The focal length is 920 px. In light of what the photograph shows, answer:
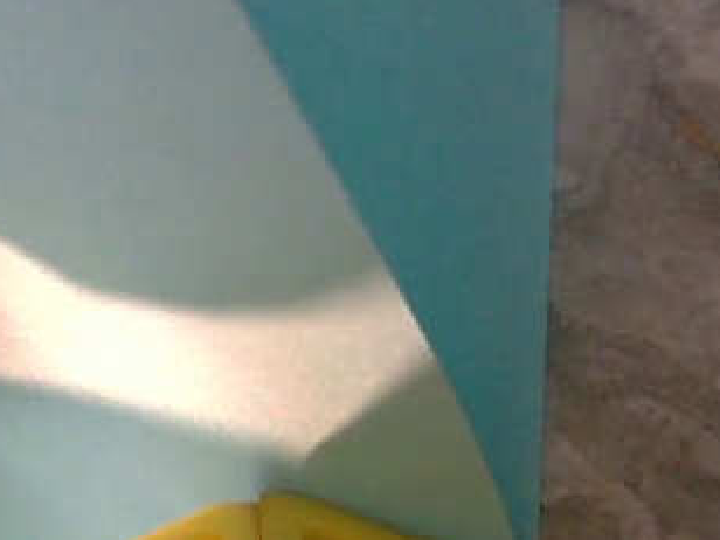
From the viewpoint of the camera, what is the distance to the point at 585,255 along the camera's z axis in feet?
0.221

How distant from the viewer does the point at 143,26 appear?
0.079 metres

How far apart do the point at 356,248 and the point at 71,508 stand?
63 millimetres

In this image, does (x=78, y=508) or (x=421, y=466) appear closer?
(x=421, y=466)

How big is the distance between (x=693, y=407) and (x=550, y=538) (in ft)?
0.058

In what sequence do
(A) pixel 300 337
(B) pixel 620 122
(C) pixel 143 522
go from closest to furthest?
(B) pixel 620 122, (A) pixel 300 337, (C) pixel 143 522

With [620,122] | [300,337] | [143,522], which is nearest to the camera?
[620,122]

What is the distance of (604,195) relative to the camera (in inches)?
2.56

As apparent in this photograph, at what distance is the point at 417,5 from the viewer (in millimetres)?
66

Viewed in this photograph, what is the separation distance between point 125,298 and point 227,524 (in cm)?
2.6

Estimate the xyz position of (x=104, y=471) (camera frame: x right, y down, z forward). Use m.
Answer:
(-0.031, 0.024, 0.109)

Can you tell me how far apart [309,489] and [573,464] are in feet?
0.089

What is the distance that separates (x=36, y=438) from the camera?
11.5 centimetres

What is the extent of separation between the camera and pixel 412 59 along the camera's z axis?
67mm

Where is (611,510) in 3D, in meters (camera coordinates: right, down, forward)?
(0.019, 0.018, 0.074)

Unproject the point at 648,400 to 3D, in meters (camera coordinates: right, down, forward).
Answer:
(0.020, 0.009, 0.069)

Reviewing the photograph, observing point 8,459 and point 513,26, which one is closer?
point 513,26

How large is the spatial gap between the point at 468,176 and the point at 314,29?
1.7 cm

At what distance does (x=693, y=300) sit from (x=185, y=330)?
48 millimetres

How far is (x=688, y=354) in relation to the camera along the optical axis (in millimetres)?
66

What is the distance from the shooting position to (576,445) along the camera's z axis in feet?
0.240

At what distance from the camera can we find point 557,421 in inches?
2.89
